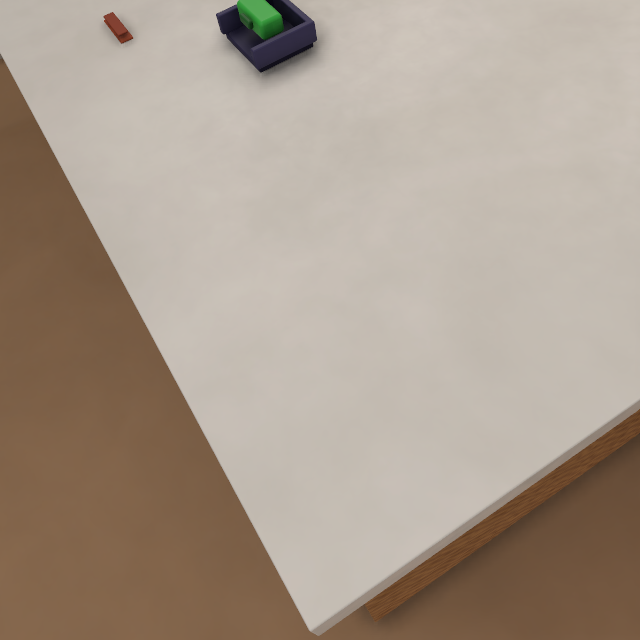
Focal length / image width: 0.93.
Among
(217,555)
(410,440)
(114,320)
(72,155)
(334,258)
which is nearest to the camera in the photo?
(410,440)

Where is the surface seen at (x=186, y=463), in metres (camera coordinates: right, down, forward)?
(-0.308, 0.331, 1.382)

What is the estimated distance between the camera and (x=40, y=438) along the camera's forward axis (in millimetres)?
1465

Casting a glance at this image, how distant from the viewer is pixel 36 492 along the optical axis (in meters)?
1.393

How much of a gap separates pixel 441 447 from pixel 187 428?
995 millimetres

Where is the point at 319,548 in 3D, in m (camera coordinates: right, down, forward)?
(0.000, 0.193, 0.508)

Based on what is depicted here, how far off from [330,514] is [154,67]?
71.1 centimetres

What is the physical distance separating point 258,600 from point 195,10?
3.588 feet

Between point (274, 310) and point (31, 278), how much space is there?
135.9 cm

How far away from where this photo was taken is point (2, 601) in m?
1.274

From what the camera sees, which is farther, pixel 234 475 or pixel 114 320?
pixel 114 320

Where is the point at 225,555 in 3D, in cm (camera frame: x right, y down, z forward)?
(-19.9, 49.6, 126.3)

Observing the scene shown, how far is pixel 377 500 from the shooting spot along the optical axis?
522 mm

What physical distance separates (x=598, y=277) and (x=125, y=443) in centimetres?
115.8

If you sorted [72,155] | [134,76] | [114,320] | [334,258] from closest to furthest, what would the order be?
[334,258] < [72,155] < [134,76] < [114,320]

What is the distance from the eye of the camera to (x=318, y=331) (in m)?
0.619

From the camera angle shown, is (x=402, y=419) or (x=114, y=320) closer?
(x=402, y=419)

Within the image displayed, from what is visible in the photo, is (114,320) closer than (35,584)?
No

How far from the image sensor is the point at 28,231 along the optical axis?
1843 millimetres

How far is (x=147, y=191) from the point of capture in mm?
760

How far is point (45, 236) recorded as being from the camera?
1822 mm

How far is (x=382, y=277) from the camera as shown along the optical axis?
0.644 m

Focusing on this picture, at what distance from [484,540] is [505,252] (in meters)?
0.708
